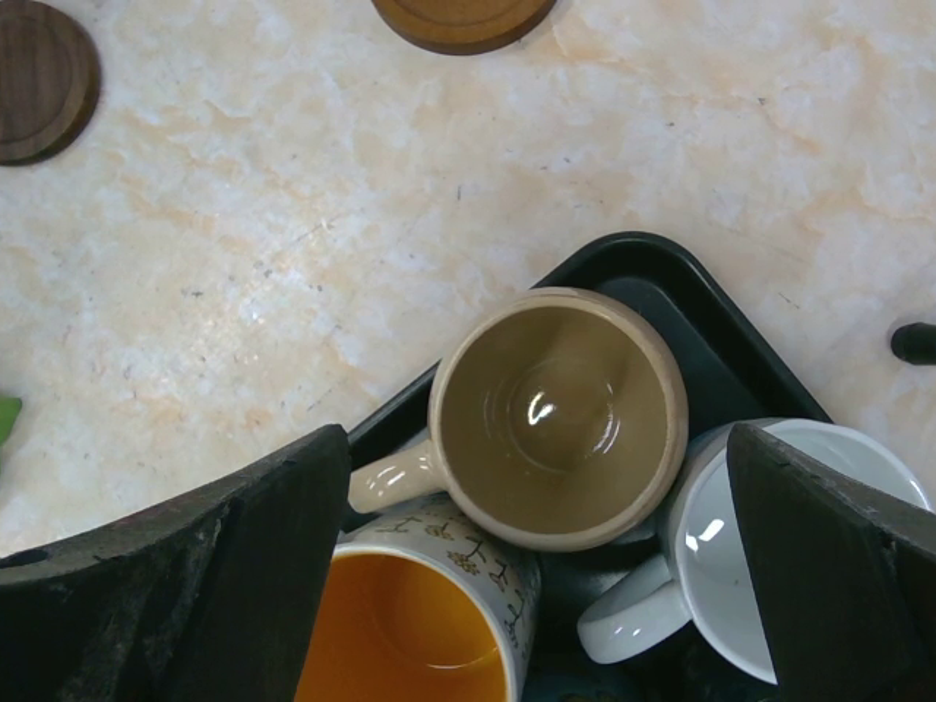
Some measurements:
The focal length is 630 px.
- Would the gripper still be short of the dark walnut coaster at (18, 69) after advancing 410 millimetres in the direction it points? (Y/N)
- N
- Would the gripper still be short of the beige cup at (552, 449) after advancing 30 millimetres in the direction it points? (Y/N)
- Y
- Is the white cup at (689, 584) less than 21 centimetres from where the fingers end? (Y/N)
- Y
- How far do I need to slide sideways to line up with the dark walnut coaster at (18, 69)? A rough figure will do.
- left: 11 inches
